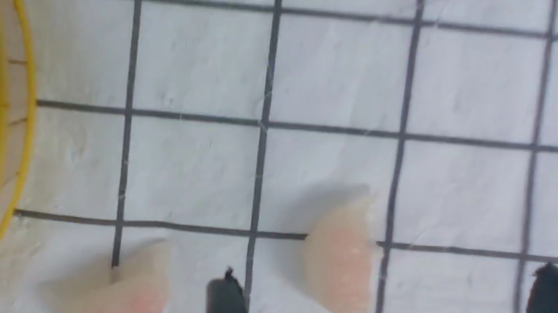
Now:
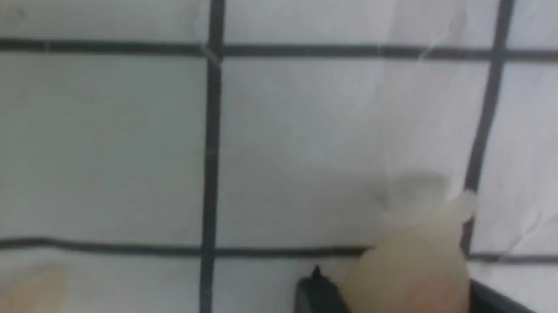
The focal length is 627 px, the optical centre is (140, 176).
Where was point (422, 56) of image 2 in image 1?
[365, 134]
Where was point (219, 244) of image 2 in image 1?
[259, 229]
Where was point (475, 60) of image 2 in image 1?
[391, 138]
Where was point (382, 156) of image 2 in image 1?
[346, 185]
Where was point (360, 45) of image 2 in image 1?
[335, 127]
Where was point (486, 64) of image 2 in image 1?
[396, 140]
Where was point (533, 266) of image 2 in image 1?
[426, 251]
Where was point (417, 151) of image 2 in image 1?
[363, 183]
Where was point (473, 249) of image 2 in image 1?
[394, 240]
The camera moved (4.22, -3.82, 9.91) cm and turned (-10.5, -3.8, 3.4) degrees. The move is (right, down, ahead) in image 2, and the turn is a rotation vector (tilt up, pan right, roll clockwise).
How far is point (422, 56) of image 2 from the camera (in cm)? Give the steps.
Match in image 1: (365, 134)
Lens distortion: small
Without the rotation = (365, 134) rotated by (10.5, 3.8, -3.4) degrees = (415, -3)
Parallax in y = -3 − 56 = -59 px
Pixels from centre = -3 − 176 = -179 px
Depth = (focal length × move down − pixels from centre × move ahead) / parallax = (627 × (-3.82) − (-179) × 9.91) / (-59) = (-2395.14 − (-1773.89)) / (-59) = -621.25 / (-59) = 10.5 cm
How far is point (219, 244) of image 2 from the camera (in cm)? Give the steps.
Match in image 1: (259, 229)
Lens distortion: small
Without the rotation = (259, 229) rotated by (10.5, 3.8, -3.4) degrees = (303, 105)
Parallax in y = 105 − 244 = -139 px
Pixels from centre = 105 − 176 = -71 px
Depth = (focal length × move down − pixels from centre × move ahead) / parallax = (627 × (-3.82) − (-71) × 9.91) / (-139) = (-2395.14 − (-703.61)) / (-139) = -1691.53 / (-139) = 12.2 cm
